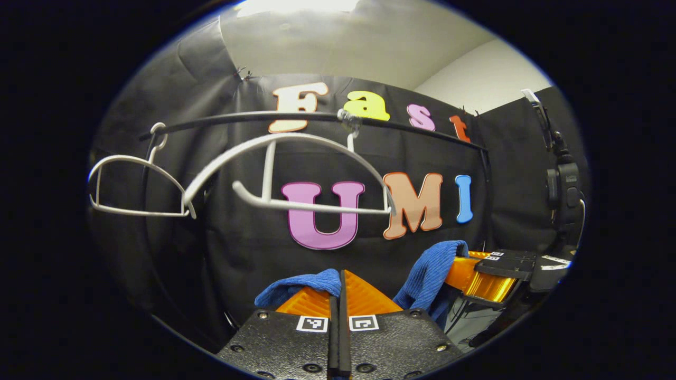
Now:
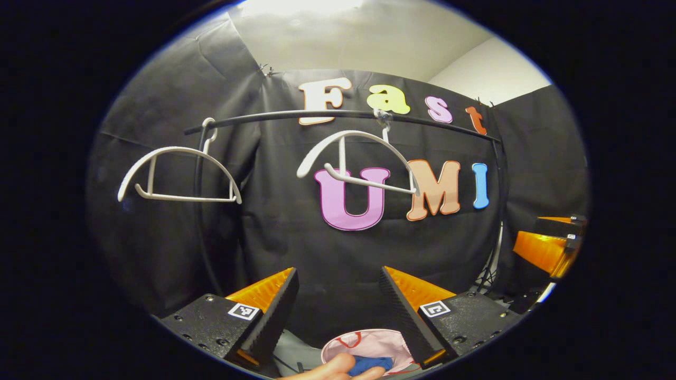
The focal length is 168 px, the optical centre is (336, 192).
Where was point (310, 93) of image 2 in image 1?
[284, 99]
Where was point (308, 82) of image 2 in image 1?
[283, 86]
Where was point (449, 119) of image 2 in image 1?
[431, 128]
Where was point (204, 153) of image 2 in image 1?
[148, 162]
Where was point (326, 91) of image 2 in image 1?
[301, 96]
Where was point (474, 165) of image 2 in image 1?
[457, 178]
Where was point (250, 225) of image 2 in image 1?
[214, 240]
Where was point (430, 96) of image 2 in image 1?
[412, 104]
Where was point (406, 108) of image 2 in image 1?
[386, 116]
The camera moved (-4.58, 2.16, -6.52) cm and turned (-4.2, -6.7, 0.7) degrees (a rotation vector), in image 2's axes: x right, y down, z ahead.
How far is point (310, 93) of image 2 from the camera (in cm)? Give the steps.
In image 1: (284, 99)
Lens distortion: too large to triangulate
Depth by eye ≈ 70.1 cm
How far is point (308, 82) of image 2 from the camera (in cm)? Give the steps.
In image 1: (283, 86)
Lens distortion: too large to triangulate
Depth by eye ≈ 72.6 cm
